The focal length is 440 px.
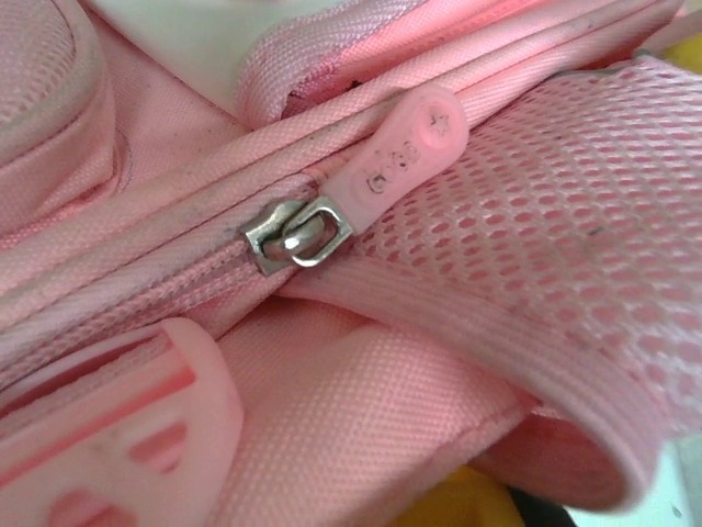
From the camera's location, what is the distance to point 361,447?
2.52 inches

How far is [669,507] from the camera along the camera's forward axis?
0.185 metres

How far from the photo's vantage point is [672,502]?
7.34 inches

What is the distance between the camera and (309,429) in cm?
6.5

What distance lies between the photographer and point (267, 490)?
0.196 feet

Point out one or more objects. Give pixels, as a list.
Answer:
- metal zipper slider [296, 236]

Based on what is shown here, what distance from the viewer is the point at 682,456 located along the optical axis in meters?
0.197

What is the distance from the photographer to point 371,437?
65 mm

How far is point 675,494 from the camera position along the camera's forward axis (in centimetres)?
18.8
